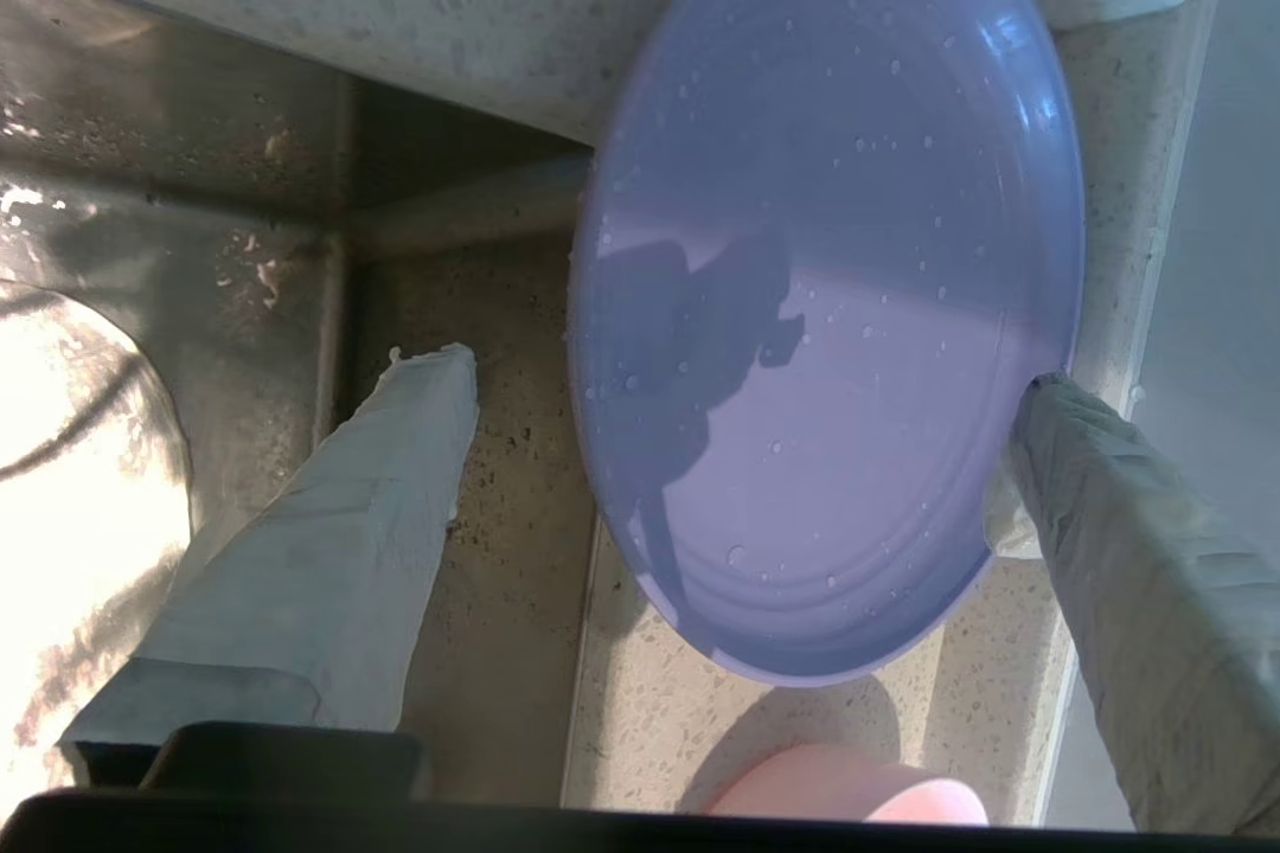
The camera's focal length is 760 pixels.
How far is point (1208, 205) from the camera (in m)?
0.248
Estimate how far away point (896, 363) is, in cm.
23.2
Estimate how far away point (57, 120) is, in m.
0.247
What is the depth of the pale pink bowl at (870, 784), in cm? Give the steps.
Real size ≈ 7.1 cm
Edge pixels: (736, 779), (971, 788)
Apparent size = sqrt((971 - 736)^2 + (788 - 779)^2) = 235 px
Distance = focal length * real size / apparent size = 760 * 7.1 / 235 = 23.0 cm
